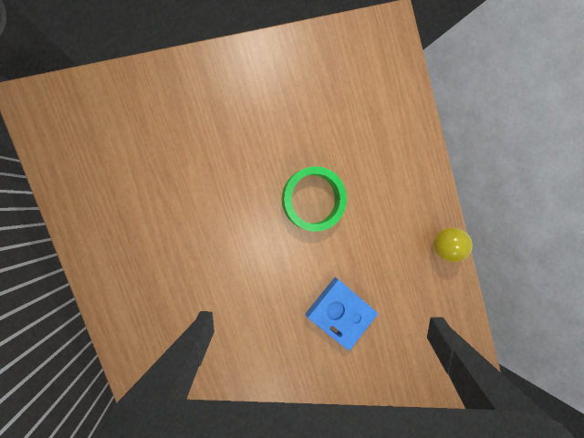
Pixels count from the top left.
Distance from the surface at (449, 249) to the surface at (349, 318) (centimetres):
19
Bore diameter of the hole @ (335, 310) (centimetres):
3
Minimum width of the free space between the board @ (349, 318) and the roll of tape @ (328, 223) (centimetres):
8
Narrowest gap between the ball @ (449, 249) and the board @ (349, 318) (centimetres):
14
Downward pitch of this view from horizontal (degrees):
78
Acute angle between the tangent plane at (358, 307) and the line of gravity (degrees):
90
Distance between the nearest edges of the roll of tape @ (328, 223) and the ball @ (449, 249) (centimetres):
17
